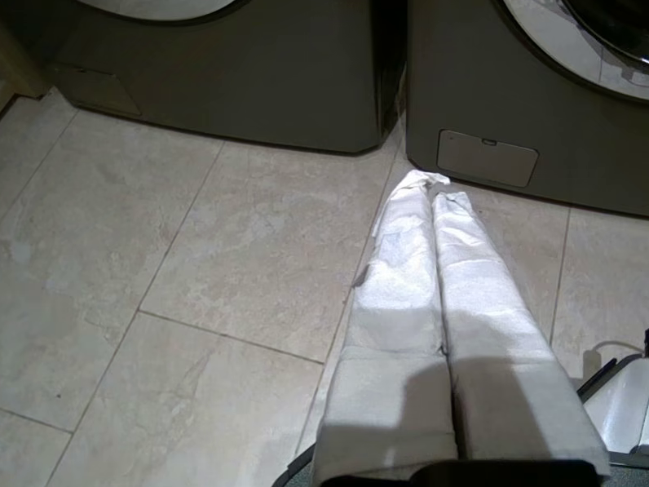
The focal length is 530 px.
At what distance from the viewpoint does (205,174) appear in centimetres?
123.2

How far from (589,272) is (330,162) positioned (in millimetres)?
574

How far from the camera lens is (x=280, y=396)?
0.96 m

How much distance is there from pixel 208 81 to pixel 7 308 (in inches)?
24.71

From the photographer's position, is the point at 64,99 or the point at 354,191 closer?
the point at 354,191

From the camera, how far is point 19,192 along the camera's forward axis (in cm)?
132.3

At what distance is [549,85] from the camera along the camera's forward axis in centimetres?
75.1

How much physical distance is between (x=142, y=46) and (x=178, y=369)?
60.7 cm

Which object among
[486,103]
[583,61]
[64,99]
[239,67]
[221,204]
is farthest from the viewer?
[64,99]

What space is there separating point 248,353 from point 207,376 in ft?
0.27

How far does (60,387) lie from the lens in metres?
1.06

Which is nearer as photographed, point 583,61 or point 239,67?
point 583,61

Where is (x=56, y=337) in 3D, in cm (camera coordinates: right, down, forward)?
(-52.5, 18.4, 111.9)

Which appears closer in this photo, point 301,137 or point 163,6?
point 163,6

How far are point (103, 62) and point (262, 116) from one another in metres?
0.34

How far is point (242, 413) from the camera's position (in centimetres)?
96.0

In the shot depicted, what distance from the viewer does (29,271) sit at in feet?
3.97

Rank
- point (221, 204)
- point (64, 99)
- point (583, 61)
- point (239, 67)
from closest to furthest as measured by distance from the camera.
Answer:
point (583, 61), point (239, 67), point (221, 204), point (64, 99)

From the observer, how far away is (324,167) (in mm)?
1170

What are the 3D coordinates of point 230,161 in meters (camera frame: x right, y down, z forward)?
(-0.210, -0.186, 1.232)

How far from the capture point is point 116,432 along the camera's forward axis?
999 millimetres

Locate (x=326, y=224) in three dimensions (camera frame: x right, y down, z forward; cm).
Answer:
(0.5, -3.9, 110.0)

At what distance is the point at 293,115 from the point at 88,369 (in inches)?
24.62
